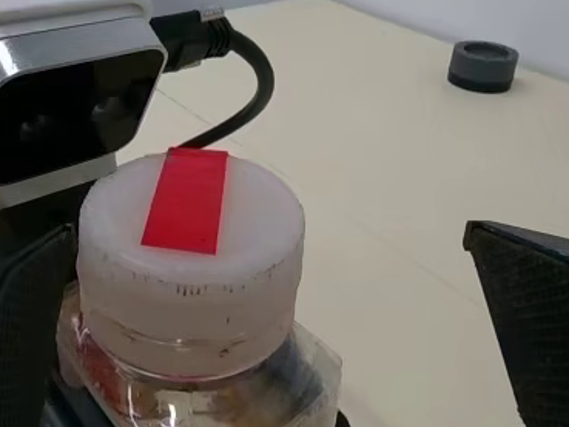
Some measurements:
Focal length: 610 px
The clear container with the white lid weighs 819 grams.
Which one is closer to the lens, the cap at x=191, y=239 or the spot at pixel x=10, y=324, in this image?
spot at pixel x=10, y=324

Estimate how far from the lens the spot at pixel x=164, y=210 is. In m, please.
0.113

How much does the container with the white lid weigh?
It weighs 819 grams.

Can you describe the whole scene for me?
A clear container with a frosted white lid sits close to the camera, with a strip of red tape on top of the lid. A metallic and black device with a black cable plugged into it is at the upper left, and dark gripper fingers show at the left and right edges. Behind them is a pale cream tabletop with a small dark round object near the far edge.

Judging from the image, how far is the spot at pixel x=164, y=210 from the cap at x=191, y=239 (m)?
0.013

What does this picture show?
It shows a close-up of a clear container with a white lid marked with red tape, seen between dark gripper fingers over a cream-coloured table.

